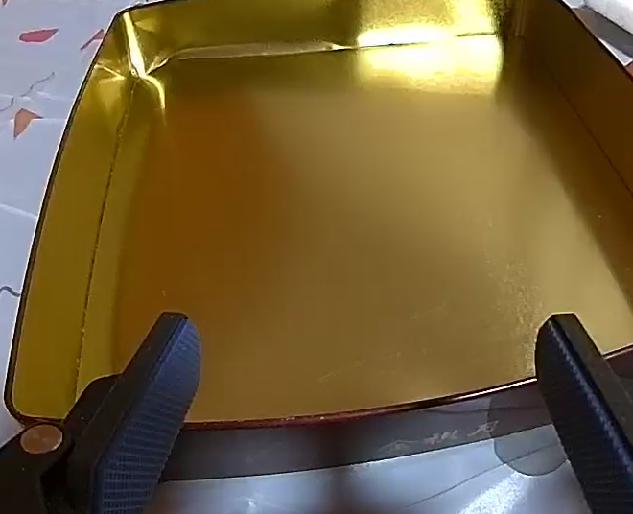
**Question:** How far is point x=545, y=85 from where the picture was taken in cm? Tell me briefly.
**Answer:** That's 33.3 cm.

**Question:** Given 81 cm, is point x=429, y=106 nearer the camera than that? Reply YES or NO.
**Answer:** YES

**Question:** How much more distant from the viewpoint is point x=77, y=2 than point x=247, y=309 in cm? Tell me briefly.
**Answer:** Around 20.5 cm, I think.

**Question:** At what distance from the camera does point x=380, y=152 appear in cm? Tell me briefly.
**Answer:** Roughly 30.7 cm.

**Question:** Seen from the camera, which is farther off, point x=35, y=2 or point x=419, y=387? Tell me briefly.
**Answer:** Point x=35, y=2 is further.

